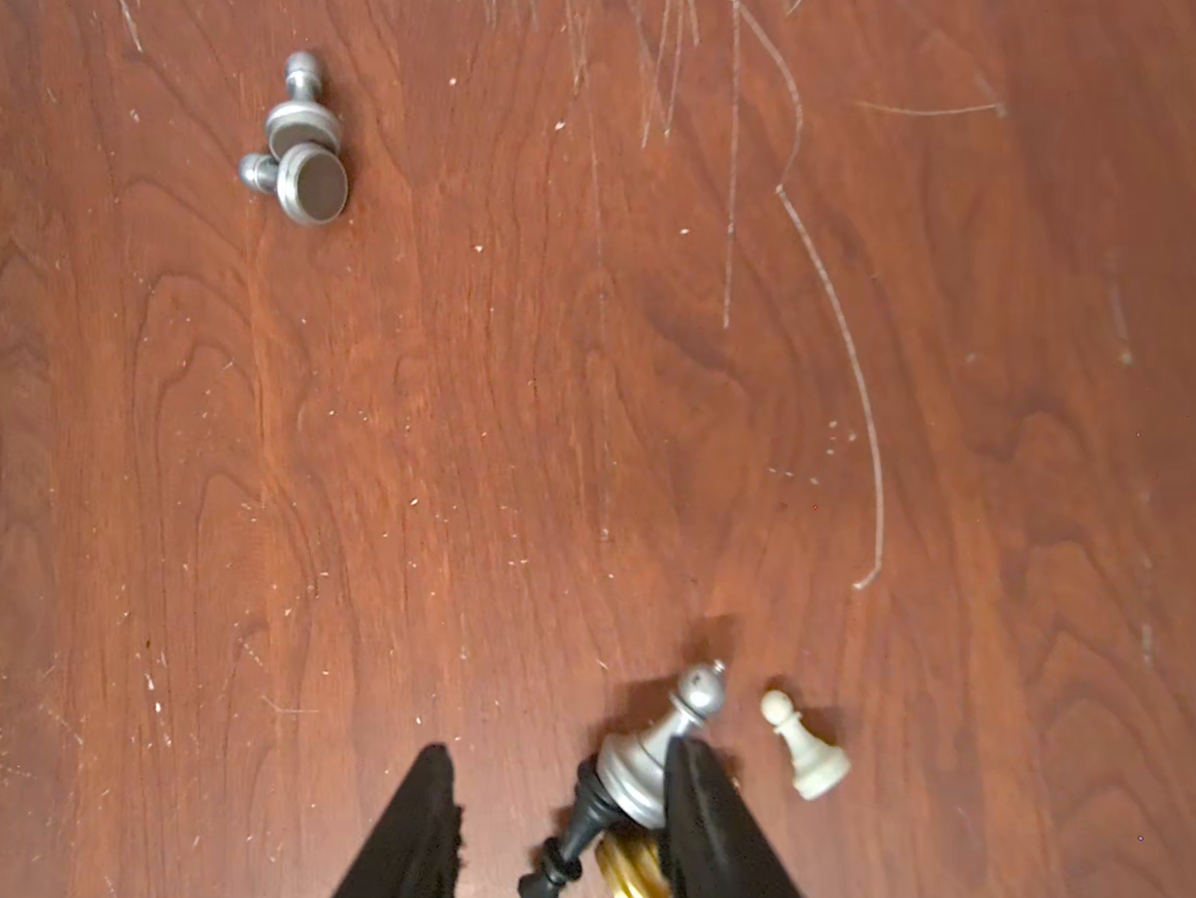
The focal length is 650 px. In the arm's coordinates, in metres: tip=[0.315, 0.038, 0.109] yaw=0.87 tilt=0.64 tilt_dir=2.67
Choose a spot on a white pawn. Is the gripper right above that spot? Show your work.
White pawn: at (824, 764)
Where the gripper would land: (630, 654)
Offset right in the image ~ 0.051 m
Offset up in the image ~ -0.021 m
Image right, in the arm's axes = (cos(yaw), sin(yaw)) = (cos(0.87), sin(0.87)) = (0.645, 0.764)
Image up, in the arm's axes = (-sin(yaw), cos(yaw)) = (-0.764, 0.645)
Move = offset right * image right + offset up * image up = 0.051 * (0.645, 0.764) + (-0.021) * (-0.764, 0.645) = (0.049, 0.025) m
Target = tip + move = (0.315, 0.038) + (0.049, 0.025) = (0.364, 0.063) m
Length of the move = sqrt(0.049**2 + 0.025**2) = 0.055 m
Lined up (within 0.02 m)? 0.055 >= 0.02, so no
